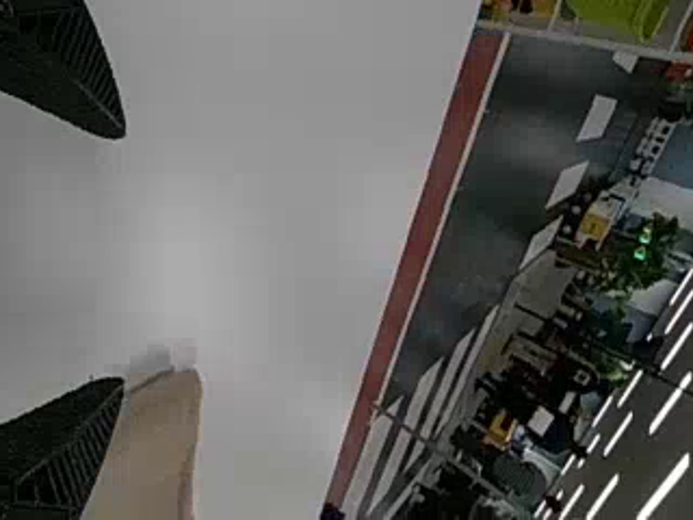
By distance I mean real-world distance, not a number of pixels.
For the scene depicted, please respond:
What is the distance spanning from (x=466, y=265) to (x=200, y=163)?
13.270 ft

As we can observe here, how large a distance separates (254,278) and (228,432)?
0.181 m

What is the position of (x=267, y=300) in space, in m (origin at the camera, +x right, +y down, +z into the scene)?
(-0.073, 0.037, 0.424)

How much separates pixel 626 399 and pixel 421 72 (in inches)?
351.10

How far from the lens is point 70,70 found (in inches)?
5.42

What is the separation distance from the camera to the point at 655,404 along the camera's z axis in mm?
7181

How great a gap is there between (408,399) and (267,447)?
4191 mm

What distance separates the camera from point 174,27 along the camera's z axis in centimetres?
24.0

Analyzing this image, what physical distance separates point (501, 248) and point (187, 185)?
5.007 metres

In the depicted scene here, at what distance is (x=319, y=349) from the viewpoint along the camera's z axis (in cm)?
55.9

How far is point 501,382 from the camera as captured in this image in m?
7.647

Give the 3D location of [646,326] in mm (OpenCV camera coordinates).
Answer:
(5417, 1200, 8866)

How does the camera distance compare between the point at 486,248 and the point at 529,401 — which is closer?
the point at 486,248

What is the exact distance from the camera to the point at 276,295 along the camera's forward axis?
0.432 metres

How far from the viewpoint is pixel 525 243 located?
19.755 ft

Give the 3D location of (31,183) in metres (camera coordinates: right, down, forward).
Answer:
(-0.151, -0.037, 0.213)

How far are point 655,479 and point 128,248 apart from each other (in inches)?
288.35

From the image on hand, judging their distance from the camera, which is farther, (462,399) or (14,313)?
(462,399)

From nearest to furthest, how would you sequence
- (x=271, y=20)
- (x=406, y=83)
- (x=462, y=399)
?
(x=271, y=20)
(x=406, y=83)
(x=462, y=399)

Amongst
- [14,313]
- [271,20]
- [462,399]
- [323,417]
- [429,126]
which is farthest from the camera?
[462,399]

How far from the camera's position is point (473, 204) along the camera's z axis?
3.620m

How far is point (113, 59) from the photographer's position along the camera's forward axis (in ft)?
0.722

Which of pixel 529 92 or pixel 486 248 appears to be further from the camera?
pixel 486 248
